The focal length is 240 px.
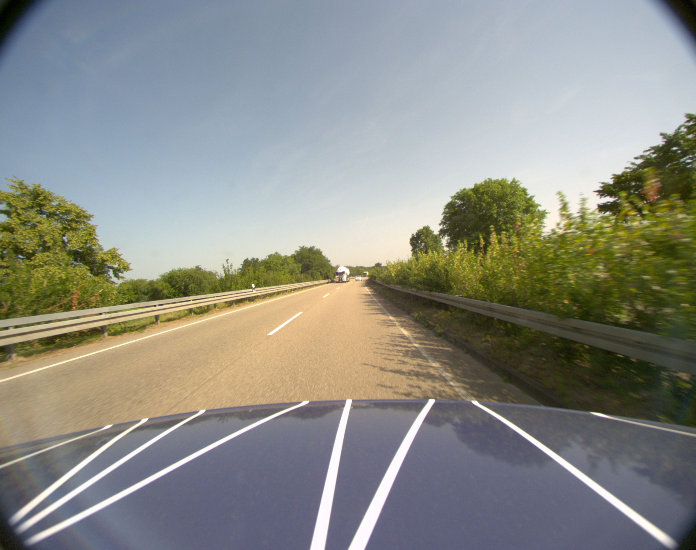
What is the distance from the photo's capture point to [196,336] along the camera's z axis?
749cm

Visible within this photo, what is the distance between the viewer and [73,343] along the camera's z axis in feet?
22.7

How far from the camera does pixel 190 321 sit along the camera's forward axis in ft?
36.7

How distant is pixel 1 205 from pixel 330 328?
18.4m

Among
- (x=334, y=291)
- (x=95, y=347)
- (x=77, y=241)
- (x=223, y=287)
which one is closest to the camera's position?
(x=95, y=347)

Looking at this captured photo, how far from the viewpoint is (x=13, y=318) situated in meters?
6.68

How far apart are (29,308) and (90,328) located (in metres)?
1.89

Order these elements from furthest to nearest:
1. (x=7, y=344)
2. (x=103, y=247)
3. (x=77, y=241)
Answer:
(x=103, y=247) > (x=77, y=241) > (x=7, y=344)

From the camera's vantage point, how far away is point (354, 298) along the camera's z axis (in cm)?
1757

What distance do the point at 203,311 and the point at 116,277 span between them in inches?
306

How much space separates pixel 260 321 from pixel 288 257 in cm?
5994

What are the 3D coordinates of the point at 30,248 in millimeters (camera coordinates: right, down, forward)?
(-15654, -1417, 11991)

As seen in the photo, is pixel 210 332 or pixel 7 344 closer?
pixel 7 344

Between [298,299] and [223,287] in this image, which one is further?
[223,287]

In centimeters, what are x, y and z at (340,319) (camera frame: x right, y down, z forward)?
(-35, 161, 946)

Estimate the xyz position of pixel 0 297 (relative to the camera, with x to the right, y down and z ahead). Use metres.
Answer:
(-10.75, 0.62, 7.53)

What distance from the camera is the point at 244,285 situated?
74.9 feet

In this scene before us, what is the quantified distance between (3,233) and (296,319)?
1701cm

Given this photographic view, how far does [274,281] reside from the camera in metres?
29.1

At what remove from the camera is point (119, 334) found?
823cm

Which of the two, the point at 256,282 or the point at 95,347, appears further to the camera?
the point at 256,282

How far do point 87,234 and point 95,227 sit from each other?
1.85 feet

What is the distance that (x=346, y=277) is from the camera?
186 feet
